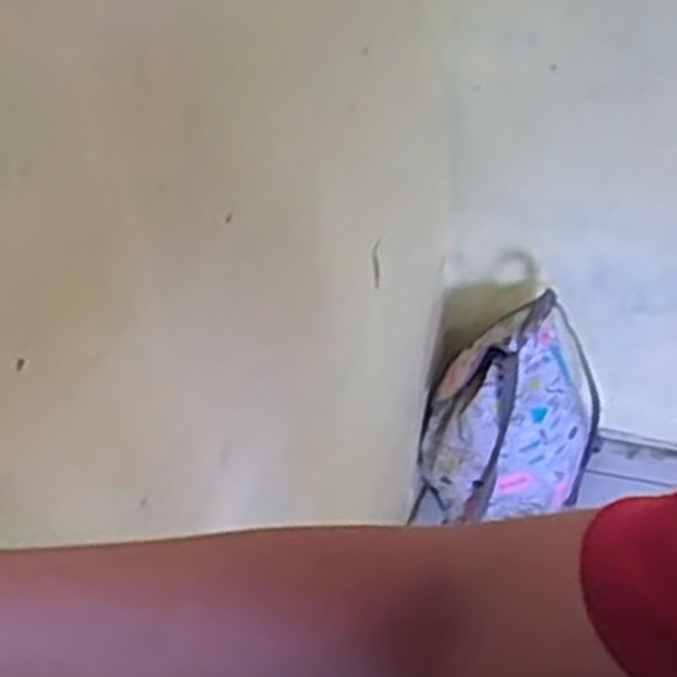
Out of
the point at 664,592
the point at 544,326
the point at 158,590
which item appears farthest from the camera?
the point at 544,326

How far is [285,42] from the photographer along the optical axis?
1492 mm

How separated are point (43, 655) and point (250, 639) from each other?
0.231 ft

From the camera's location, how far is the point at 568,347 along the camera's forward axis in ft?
6.10

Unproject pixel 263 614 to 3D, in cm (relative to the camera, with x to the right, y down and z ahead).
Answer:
(-2.7, 9.9, 37.6)

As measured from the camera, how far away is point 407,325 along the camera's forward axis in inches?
75.71

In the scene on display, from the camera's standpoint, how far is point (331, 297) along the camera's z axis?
5.992ft

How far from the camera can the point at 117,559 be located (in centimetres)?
37.2

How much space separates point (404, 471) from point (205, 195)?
1067 mm

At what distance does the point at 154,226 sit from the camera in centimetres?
95.8

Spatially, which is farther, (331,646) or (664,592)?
(331,646)

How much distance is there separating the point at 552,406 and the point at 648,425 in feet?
0.92

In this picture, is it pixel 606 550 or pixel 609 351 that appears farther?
pixel 609 351

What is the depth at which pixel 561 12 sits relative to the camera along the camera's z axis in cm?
161.4

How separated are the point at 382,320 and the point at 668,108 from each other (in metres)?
0.60

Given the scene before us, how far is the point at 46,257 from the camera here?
0.79m

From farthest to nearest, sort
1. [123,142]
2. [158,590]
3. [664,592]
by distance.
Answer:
[123,142], [158,590], [664,592]

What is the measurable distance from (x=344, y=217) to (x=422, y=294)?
0.24m

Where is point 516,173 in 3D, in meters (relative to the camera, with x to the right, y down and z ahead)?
(0.300, -0.277, 1.779)

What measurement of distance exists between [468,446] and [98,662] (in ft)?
5.09

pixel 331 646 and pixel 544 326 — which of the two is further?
pixel 544 326

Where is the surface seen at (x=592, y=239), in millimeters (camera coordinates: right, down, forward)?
(438, -170, 1824)

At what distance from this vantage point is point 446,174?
1.77 m
